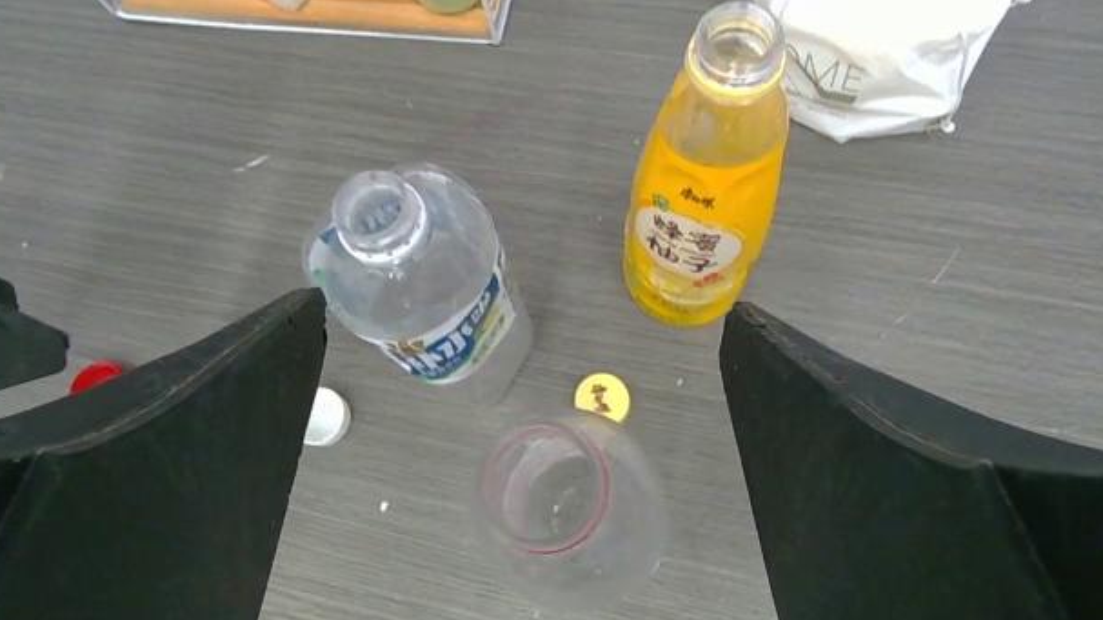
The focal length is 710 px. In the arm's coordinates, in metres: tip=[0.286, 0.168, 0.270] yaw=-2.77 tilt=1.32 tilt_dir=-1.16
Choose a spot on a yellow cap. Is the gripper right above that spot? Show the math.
Yellow cap: pixel (604, 393)
Where the gripper would land: (588, 467)
Offset right in the picture ≈ 0.010 m
Offset up in the picture ≈ 0.037 m
Picture right, in the arm's axes = (cos(yaw), sin(yaw)) = (cos(-2.77), sin(-2.77)) = (-0.932, -0.363)
Picture up, in the arm's axes = (-sin(yaw), cos(yaw)) = (0.363, -0.932)
Move = offset right × picture right + offset up × picture up = 0.010 × (-0.932, -0.363) + 0.037 × (0.363, -0.932) = (0.004, -0.038) m
Goal = tip + move = (0.286, 0.168) + (0.004, -0.038) = (0.290, 0.130) m
Distance to move = √(0.004² + (-0.038)²) = 0.038 m
Lined up (within 0.02 m)? 0.038 ≥ 0.02, so no
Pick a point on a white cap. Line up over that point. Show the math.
White cap: pixel (329, 424)
Where the gripper would land: (588, 467)
Offset right in the picture ≈ -0.139 m
Offset up in the picture ≈ 0.021 m
Picture right, in the arm's axes = (cos(yaw), sin(yaw)) = (cos(-2.77), sin(-2.77)) = (-0.932, -0.363)
Picture up, in the arm's axes = (-sin(yaw), cos(yaw)) = (0.363, -0.932)
Move = offset right × picture right + offset up × picture up = -0.139 × (-0.932, -0.363) + 0.021 × (0.363, -0.932) = (0.137, 0.031) m
Goal = tip + move = (0.286, 0.168) + (0.137, 0.031) = (0.423, 0.199) m
Distance to move = √(0.137² + 0.031²) = 0.140 m
Lined up before the move (within 0.02 m)? 0.140 ≥ 0.02, so no
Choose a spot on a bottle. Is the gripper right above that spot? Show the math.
Bottle: pixel (713, 155)
Where the gripper would land: (588, 467)
Offset right in the picture ≈ 0.056 m
Offset up in the picture ≈ 0.082 m
Picture right, in the arm's axes = (cos(yaw), sin(yaw)) = (cos(-2.77), sin(-2.77)) = (-0.932, -0.363)
Picture up, in the arm's axes = (-sin(yaw), cos(yaw)) = (0.363, -0.932)
Move = offset right × picture right + offset up × picture up = 0.056 × (-0.932, -0.363) + 0.082 × (0.363, -0.932) = (-0.022, -0.097) m
Goal = tip + move = (0.286, 0.168) + (-0.022, -0.097) = (0.264, 0.071) m
Distance to move = √((-0.022)² + (-0.097)²) = 0.099 m
Lined up (within 0.02 m)? 0.099 ≥ 0.02, so no
